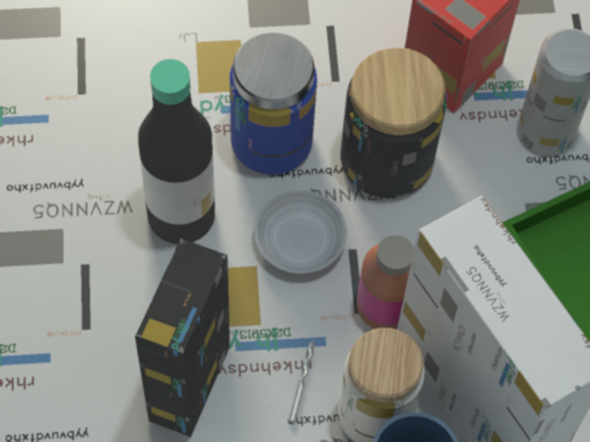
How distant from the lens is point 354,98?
1.33m

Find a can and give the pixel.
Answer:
[557, 93]

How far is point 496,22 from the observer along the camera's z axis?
1.39 meters

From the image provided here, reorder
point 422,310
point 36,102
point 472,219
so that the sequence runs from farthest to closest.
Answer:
point 36,102 > point 422,310 > point 472,219

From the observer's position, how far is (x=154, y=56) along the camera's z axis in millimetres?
1493

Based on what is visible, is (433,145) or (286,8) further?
(286,8)

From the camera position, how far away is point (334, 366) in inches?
53.59

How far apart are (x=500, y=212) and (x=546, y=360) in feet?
1.00

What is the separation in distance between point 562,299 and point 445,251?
0.805 feet

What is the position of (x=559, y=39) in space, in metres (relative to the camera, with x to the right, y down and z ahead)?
(0.221, -0.152, 1.354)

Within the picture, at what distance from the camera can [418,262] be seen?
1227 mm

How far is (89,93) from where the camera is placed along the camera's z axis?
4.835 ft

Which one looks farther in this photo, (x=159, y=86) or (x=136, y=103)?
(x=136, y=103)

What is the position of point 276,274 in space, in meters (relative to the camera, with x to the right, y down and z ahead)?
(-0.016, 0.047, 1.398)

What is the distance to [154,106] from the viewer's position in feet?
4.07

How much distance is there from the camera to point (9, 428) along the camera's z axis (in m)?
1.33

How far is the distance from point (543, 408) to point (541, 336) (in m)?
0.05

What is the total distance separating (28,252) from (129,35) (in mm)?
237
